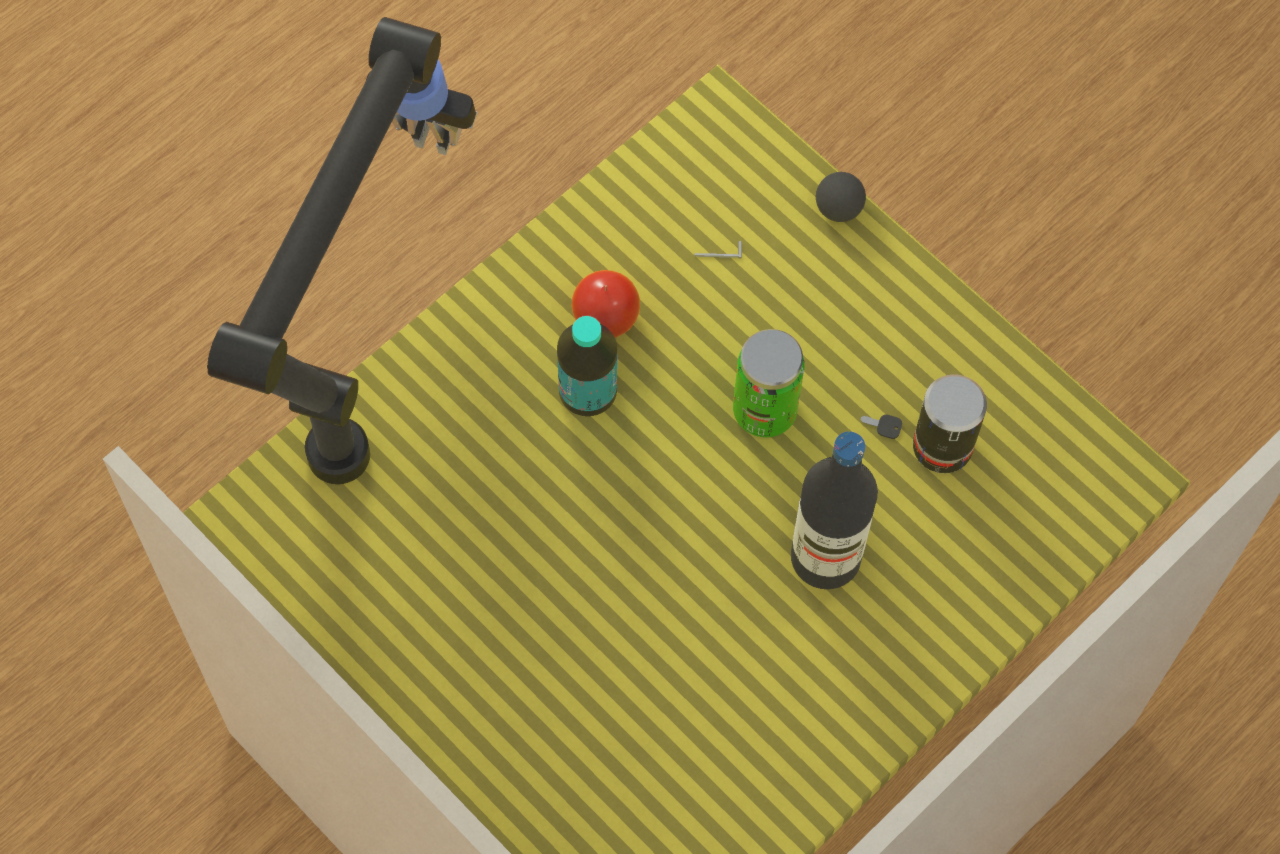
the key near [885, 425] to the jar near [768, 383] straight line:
0.2 metres
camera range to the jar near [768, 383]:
2.7 metres
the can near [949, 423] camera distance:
2.7 metres
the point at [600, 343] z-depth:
2.7 metres
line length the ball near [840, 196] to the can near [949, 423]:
0.3 metres
